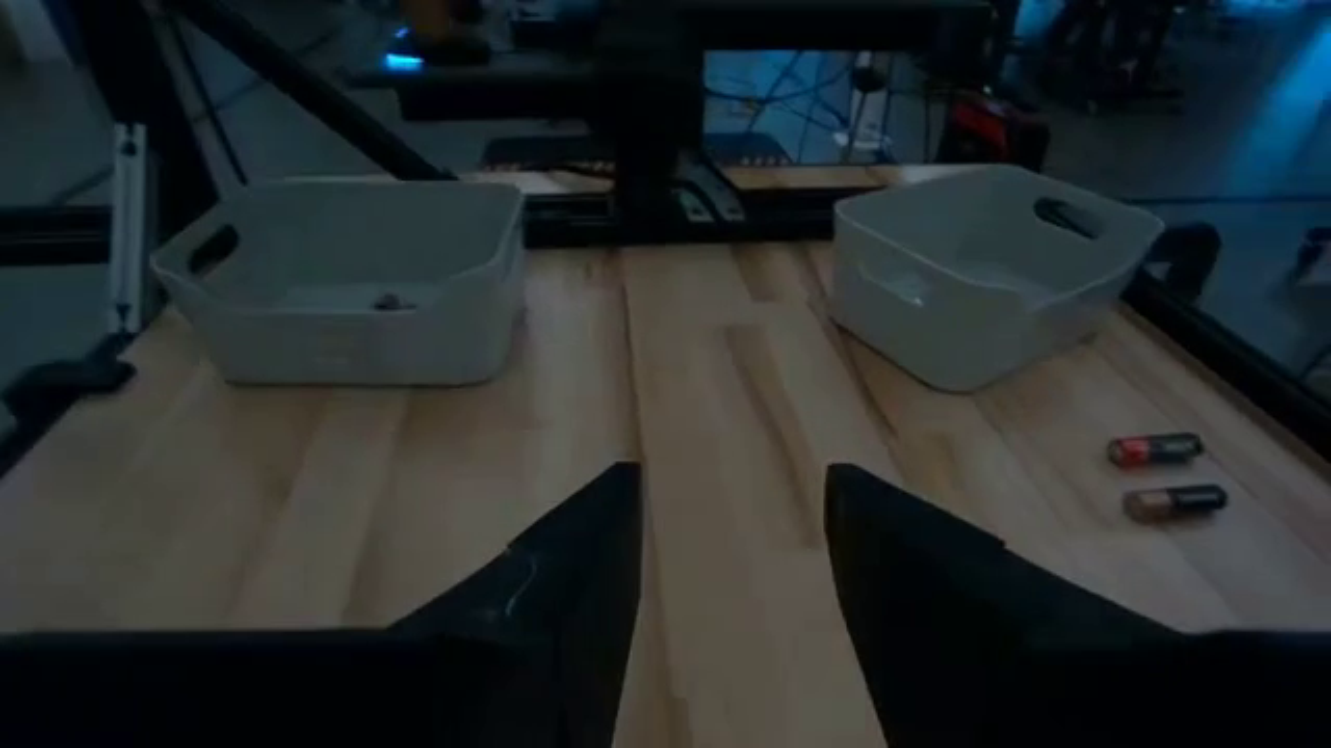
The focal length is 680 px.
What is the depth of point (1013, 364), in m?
0.43
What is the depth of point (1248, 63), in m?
4.42
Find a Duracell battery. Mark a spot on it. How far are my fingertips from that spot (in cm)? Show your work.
Where the fingertips would meet: pixel (735, 492), depth ≈ 10.9 cm
Duracell battery: pixel (1157, 505), depth ≈ 33.8 cm
Forward = object depth - fingertip depth = 33.8 - 10.9 = 22.9 cm
Right of the fingertips ≈ 23.6 cm
Down from the fingertips ≈ 4.6 cm
Distance = √(forward² + right² + down²) = √(22.9² + 23.6² + 4.6²) = 33.2 cm
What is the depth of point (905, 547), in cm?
7.6
